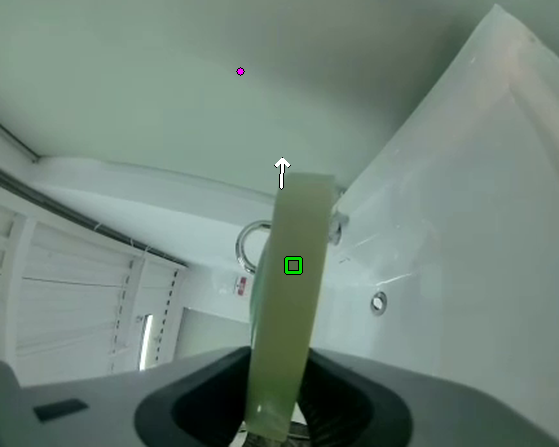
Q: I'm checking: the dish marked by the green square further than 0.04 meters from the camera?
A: yes
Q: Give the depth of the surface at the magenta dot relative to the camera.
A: 0.34 meters
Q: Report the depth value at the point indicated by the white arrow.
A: 0.58 meters
